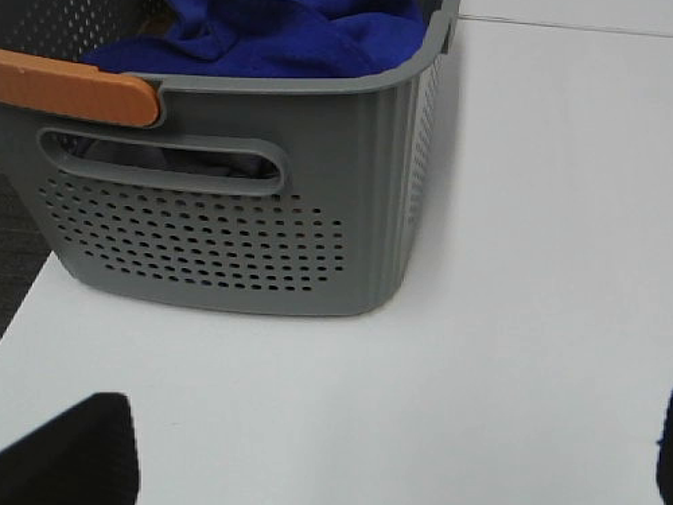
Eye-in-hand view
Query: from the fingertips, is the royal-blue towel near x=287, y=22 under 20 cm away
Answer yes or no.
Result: no
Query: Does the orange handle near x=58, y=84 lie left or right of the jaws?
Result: left
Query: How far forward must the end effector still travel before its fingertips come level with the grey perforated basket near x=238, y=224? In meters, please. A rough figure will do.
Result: 0.24 m
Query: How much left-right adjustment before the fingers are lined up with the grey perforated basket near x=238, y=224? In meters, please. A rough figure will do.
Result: 0.08 m to the left
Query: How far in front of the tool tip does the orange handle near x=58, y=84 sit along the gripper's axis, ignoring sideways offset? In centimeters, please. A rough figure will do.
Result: 19 cm
